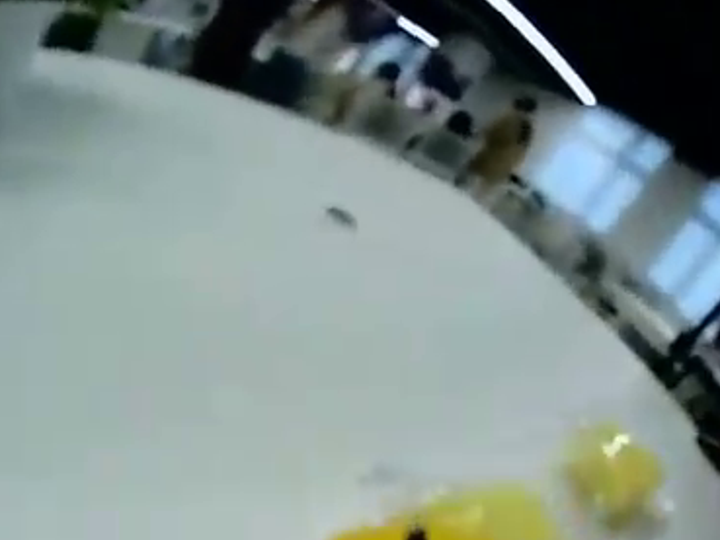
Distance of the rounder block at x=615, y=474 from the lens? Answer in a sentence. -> The depth of the rounder block at x=615, y=474 is 21.4 cm.
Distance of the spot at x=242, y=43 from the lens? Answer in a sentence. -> The depth of the spot at x=242, y=43 is 214.2 cm.
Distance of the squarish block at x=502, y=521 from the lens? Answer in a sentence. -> The depth of the squarish block at x=502, y=521 is 13.3 cm.
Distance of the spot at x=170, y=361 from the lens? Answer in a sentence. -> The depth of the spot at x=170, y=361 is 18.0 cm.
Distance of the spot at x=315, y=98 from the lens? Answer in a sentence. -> The depth of the spot at x=315, y=98 is 294.7 cm.
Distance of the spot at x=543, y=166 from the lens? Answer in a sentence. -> The depth of the spot at x=543, y=166 is 474.1 cm.
